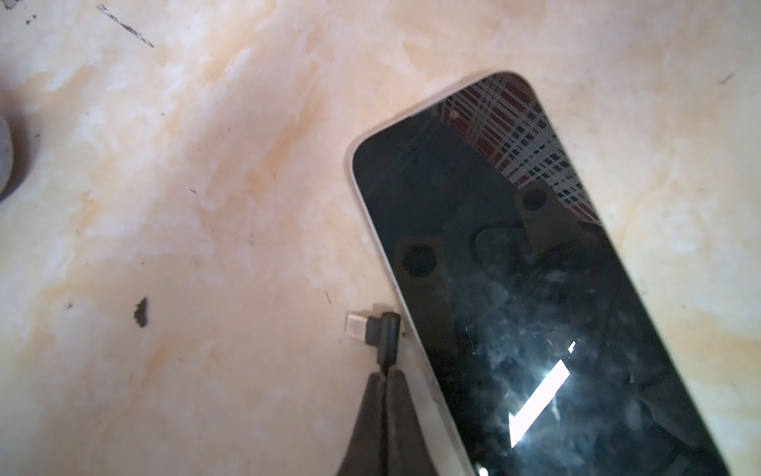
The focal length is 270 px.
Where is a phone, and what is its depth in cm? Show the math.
Pixel: (566, 395)
Endpoints: (431, 364), (623, 267)
Size in the image = √((623 - 431)² + (364 - 267)²) = 215 px
Real size ≈ 7.2 cm
Depth = focal length × real size / size in the image = 270 × 7.2 / 215 = 9.0 cm
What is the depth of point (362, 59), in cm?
11.5
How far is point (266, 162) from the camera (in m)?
0.12
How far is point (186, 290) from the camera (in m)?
0.11
